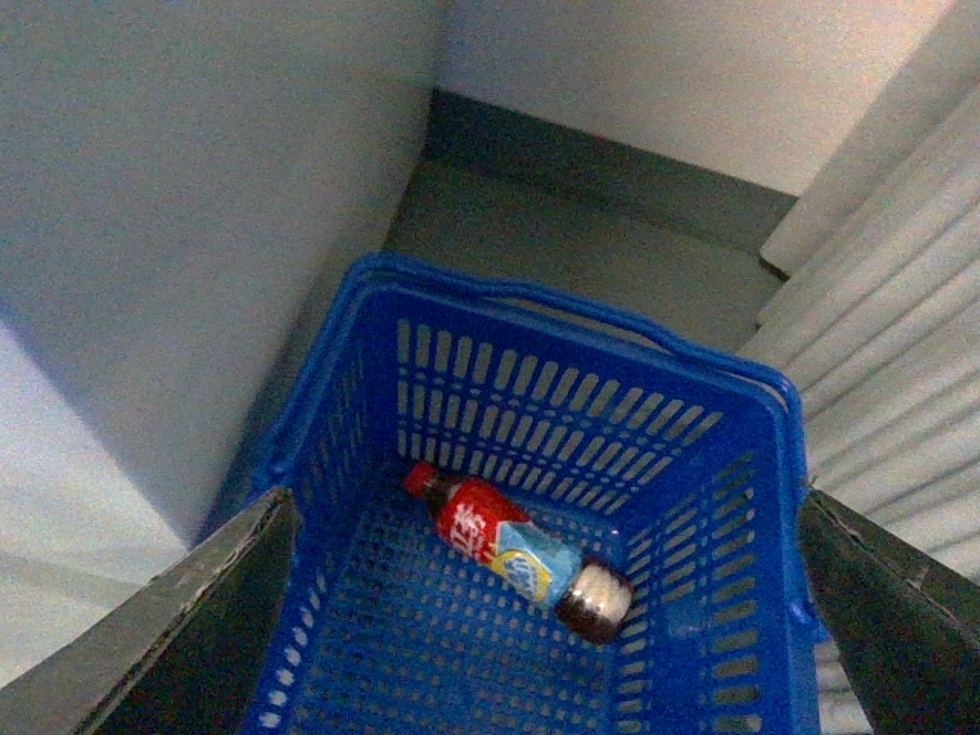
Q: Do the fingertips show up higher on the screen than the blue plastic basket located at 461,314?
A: no
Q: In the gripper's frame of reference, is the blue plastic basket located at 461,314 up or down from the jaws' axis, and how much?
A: 4.1in down
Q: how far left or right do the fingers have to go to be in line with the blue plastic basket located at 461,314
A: 1.1in to the left
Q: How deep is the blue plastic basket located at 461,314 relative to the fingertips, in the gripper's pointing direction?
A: 12.1in
